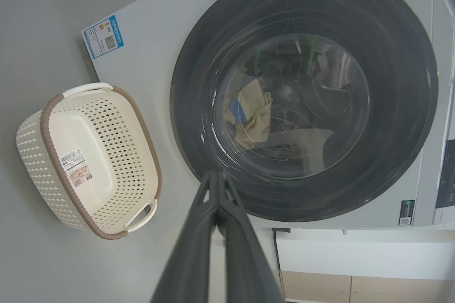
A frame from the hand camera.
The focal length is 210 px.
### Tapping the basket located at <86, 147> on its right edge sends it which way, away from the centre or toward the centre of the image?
away from the centre

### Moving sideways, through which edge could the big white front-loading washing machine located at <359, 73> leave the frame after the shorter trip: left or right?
right

